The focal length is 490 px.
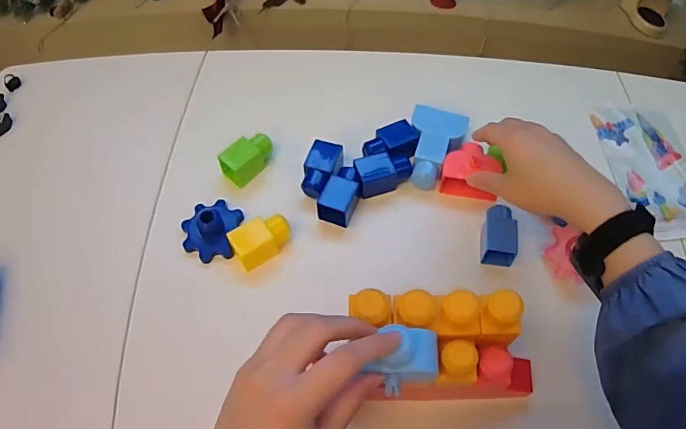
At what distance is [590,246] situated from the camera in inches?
12.77

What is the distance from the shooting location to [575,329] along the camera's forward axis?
1.368ft

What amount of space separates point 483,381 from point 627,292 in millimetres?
125

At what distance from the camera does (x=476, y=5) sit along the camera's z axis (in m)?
1.252

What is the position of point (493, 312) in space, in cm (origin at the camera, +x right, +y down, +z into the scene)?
(10.4, 6.9, 32.5)

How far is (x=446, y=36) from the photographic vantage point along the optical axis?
1.278 m

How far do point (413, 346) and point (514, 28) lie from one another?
1.235m

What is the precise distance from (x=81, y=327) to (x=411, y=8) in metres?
1.173

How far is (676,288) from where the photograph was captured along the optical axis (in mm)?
260

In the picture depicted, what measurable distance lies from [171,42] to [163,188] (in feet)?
2.940

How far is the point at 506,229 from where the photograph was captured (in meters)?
0.444

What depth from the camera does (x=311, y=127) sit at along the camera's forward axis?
539 millimetres

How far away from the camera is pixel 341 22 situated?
1.260 meters

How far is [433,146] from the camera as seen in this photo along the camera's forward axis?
1.649 ft

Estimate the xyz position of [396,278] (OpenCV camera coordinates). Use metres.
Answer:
(0.050, 0.060, 0.456)

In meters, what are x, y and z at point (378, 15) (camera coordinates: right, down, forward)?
(0.090, -0.548, 1.267)
